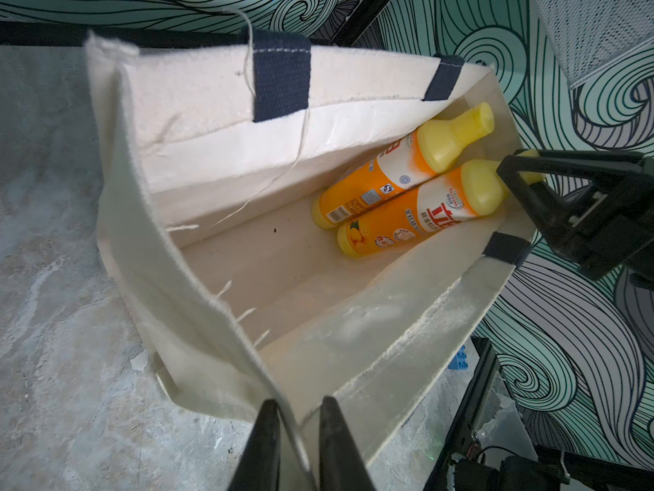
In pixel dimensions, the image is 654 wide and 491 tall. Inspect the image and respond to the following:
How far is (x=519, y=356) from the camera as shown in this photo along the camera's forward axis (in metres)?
0.68

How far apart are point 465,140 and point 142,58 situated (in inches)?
11.22

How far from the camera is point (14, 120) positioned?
22.3 centimetres

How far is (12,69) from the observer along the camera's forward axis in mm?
230

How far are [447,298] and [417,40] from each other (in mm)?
559

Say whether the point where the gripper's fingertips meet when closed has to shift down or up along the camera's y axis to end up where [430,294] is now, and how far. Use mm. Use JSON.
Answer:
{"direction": "up", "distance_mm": 20}

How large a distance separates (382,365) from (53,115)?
0.36 m

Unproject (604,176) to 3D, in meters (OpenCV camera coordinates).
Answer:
(0.200, -0.047, 0.226)

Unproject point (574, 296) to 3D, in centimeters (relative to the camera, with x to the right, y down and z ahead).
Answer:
(46.3, 8.9, 57.4)

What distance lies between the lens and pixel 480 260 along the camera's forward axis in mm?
242

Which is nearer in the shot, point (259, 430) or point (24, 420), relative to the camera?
point (259, 430)

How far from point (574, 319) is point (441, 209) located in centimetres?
49.5

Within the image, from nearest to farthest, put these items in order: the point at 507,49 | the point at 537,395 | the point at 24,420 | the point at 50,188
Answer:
the point at 24,420
the point at 50,188
the point at 507,49
the point at 537,395

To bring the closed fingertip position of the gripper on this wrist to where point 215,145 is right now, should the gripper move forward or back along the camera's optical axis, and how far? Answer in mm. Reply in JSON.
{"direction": "forward", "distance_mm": 18}

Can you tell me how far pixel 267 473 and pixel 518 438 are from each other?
0.83 meters

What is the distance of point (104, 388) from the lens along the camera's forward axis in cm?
22.1

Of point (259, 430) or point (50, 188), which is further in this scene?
point (50, 188)

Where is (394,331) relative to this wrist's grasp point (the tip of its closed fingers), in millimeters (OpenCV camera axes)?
(50, -4, 74)

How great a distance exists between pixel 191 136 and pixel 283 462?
111 mm

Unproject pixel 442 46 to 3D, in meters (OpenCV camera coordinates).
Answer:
(0.213, -0.351, 0.551)

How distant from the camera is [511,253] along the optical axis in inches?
9.75

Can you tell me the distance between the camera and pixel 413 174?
306 millimetres

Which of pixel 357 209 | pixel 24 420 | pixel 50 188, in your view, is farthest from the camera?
pixel 357 209

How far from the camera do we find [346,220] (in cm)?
39.9

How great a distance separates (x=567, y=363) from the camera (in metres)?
0.62

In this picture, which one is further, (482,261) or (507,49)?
(507,49)

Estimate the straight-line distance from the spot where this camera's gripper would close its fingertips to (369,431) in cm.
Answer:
3.6
